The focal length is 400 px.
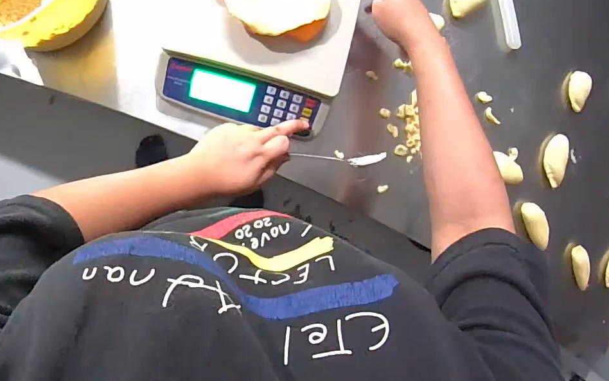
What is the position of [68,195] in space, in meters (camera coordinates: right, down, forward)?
(-0.198, 0.000, 0.292)

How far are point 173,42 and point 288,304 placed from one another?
0.356 metres

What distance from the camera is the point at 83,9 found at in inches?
15.59

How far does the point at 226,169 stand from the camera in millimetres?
417

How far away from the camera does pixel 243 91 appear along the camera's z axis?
1.509 feet

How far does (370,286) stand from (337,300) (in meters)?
0.020

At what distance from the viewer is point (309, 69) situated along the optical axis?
0.446 meters

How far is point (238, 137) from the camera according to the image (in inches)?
16.97

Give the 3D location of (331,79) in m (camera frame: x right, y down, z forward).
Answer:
(0.035, -0.130, 0.450)

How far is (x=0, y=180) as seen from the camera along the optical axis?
117.2cm

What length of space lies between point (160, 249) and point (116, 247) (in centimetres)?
2.3

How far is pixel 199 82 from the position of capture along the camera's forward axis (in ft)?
1.485

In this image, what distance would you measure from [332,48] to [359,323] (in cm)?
34.6

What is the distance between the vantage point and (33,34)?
1.162 feet

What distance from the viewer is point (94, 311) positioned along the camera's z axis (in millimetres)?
141

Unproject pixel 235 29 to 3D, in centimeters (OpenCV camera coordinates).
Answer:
(-7.1, -19.0, 43.0)
